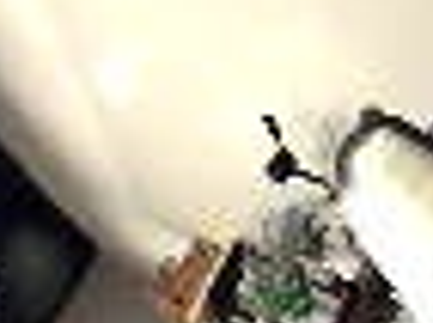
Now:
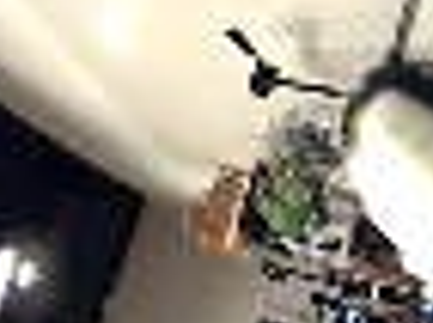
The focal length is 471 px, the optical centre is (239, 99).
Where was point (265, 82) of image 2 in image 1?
[281, 168]
